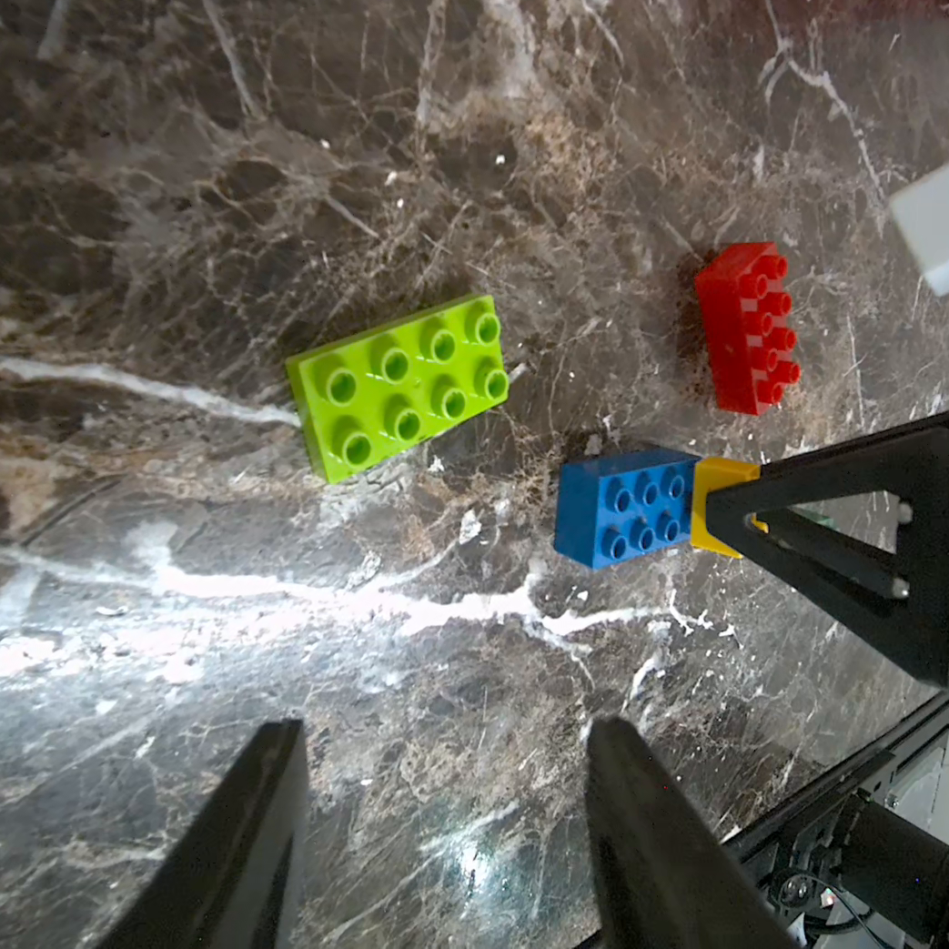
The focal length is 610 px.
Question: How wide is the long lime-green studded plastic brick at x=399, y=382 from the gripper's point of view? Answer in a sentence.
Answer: I'd put it at 3.1 centimetres.

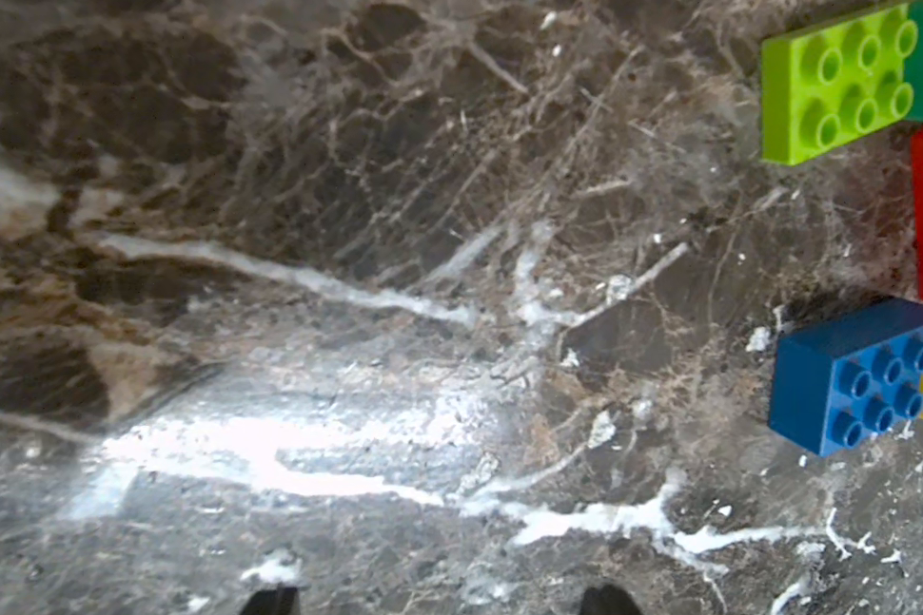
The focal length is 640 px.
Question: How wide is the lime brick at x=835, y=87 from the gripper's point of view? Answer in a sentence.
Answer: I'd put it at 3.2 centimetres.

